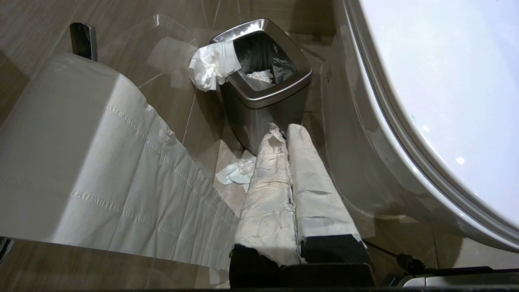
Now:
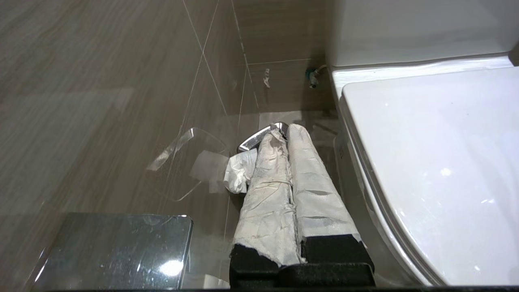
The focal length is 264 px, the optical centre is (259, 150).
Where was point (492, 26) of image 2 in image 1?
out of view
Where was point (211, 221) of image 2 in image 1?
[166, 104]
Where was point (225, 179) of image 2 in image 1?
[191, 66]
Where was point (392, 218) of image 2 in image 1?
[392, 105]
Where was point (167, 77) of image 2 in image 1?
out of view
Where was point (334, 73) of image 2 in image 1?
out of view
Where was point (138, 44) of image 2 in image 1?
out of view
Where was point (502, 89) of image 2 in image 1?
out of view
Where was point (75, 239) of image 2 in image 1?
out of view
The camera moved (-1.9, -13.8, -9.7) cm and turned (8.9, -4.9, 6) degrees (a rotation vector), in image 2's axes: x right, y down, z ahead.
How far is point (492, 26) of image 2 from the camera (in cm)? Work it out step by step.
In image 1: out of view, so can't triangulate
Depth ≈ 55.0 cm
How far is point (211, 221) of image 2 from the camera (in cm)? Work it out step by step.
In image 1: (166, 104)
Lens distortion: small
Without the rotation = (166, 104) rotated by (-8.9, 4.9, -6) degrees = (190, 154)
Disparity in y = 154 - 221 = -67 px
Pixels from centre = 154 - 150 = 4 px
Depth = (focal length × move down - pixels from centre × move ahead) / disparity = (264 × (-13.8) - 4 × (-9.7)) / (-67) = (-3643.2 - (-38.8)) / (-67) = -3604.4 / (-67) = 53.8 cm
